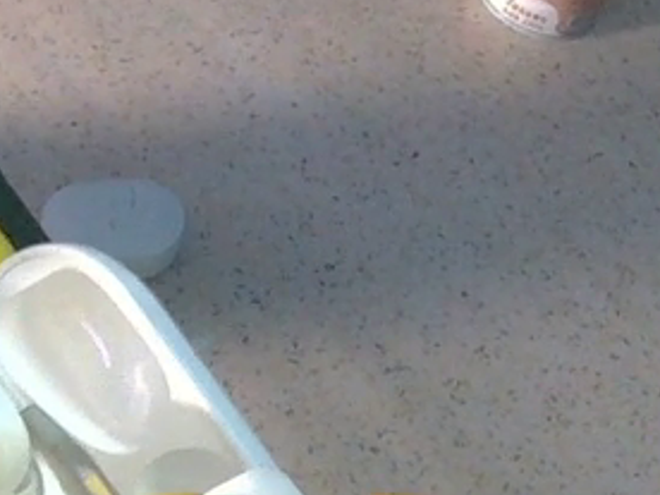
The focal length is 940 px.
1. Give the depth of the surface at [182, 182] relative to the camera. In centimeters, please. Use a full sentence.
From the lens, the surface at [182, 182] is about 43.2 centimeters away.
2. What's the distance from my viewpoint to the surface at [161, 41], in centimeters? Use a full sentence.
The image puts the surface at [161, 41] at a depth of 47.8 centimeters.
3. What is the direct line distance between the surface at [182, 182] and the surface at [603, 34], in centimeters? Use a full sentence.
From the surface at [182, 182] to the surface at [603, 34] it is 28.0 centimeters.
4. What's the extra depth of the surface at [603, 34] beyond the surface at [565, 312], in centimeters? Use a full sentence.
Seen from the camera, the surface at [603, 34] lies further off than the surface at [565, 312] by about 11.9 centimeters.
5. Say the depth of the surface at [388, 237]. In centimeters, please. Use a full sentence.
The camera sees the surface at [388, 237] at a depth of 44.0 centimeters.
6. How far is the surface at [161, 41] away from the surface at [565, 312], in centimeters? Use a full sentence.
The distance from the surface at [161, 41] to the surface at [565, 312] is 24.1 centimeters.
7. What's the camera's distance to the surface at [532, 185], in centimeters? Use a full sentence.
The image puts the surface at [532, 185] at a depth of 47.8 centimeters.
